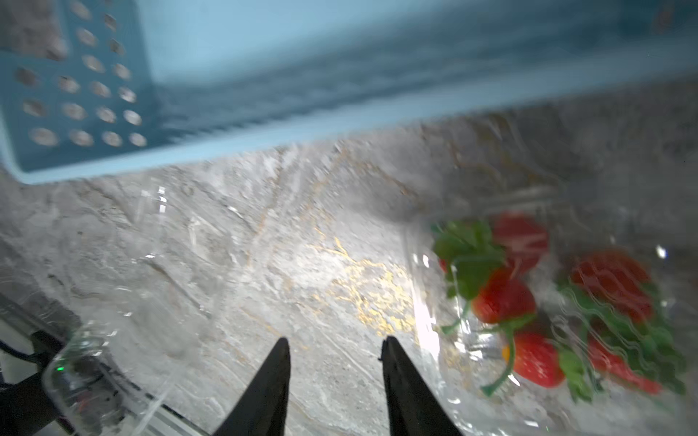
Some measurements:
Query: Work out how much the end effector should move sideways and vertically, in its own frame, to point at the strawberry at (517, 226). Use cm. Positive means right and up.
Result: 9, 3
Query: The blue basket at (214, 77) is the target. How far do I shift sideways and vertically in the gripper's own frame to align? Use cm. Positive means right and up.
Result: -9, 9
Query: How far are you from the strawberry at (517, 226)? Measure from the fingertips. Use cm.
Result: 10
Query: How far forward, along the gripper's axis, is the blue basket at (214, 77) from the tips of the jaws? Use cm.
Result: 13
